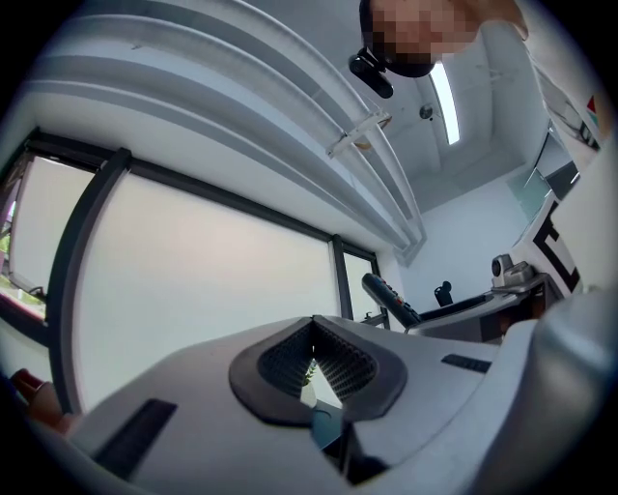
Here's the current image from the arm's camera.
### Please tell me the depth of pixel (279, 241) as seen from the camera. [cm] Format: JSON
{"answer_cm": 101.6}

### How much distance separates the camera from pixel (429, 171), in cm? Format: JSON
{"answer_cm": 233.9}

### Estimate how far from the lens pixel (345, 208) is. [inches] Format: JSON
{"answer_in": 46.2}

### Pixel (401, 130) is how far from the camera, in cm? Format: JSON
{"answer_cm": 166.3}

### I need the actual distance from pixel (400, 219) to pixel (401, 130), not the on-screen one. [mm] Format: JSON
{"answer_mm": 1488}

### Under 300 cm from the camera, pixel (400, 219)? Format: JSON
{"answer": true}

